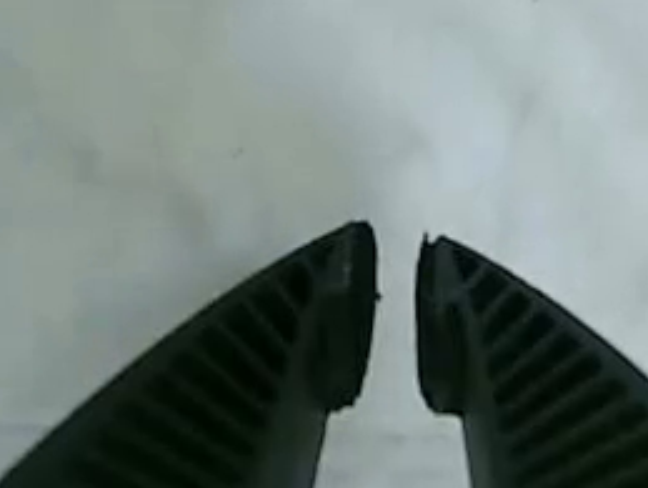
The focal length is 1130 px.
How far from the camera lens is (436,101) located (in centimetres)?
15.2

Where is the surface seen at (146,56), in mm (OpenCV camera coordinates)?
(-23, -24, 148)

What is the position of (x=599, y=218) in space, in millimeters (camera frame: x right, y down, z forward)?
(39, -3, 157)

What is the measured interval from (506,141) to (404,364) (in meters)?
0.034

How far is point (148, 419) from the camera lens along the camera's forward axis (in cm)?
10.4

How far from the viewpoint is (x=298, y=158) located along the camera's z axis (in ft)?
0.498

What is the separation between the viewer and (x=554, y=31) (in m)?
0.151

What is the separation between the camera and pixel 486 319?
0.124 m

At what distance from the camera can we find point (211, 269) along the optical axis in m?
0.155

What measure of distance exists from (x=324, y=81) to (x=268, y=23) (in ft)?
0.034

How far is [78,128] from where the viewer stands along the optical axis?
15.1cm

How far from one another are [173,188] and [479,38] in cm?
4.6

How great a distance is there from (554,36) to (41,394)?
0.084m

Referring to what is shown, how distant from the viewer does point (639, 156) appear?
0.156m

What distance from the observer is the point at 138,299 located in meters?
0.155

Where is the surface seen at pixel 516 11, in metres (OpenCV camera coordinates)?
(0.026, -0.032, 0.150)

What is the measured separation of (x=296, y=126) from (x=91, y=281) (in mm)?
34
